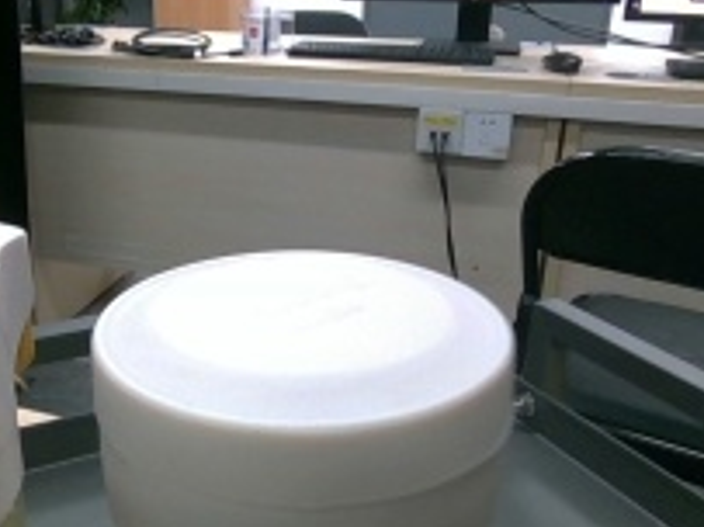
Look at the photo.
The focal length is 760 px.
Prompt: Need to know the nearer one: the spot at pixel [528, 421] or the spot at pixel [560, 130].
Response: spot at pixel [528, 421]

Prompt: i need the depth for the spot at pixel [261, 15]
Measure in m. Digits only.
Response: 1.71

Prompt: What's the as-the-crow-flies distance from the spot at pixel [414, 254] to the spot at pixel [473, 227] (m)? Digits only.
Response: 0.14

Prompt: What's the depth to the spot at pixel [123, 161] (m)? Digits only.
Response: 1.65

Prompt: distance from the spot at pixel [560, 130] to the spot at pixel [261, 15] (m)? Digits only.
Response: 0.72

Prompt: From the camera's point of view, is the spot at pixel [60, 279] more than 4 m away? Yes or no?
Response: No.

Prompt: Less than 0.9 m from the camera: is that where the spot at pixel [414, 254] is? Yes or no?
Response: No.

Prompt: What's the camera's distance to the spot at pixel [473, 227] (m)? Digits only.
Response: 1.55

